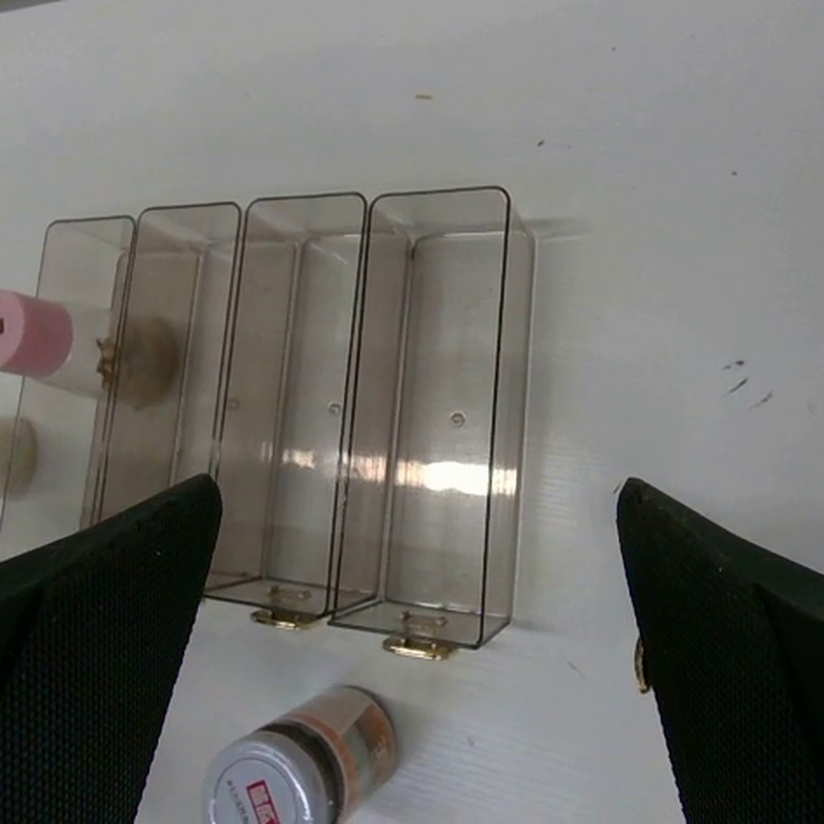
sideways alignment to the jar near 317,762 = left by 5.3 centimeters
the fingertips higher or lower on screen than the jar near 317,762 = higher
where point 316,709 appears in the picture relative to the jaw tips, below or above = below
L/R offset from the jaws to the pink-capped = left by 23.1 centimeters
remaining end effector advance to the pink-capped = 18.7 centimeters
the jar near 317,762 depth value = 31.4 centimeters
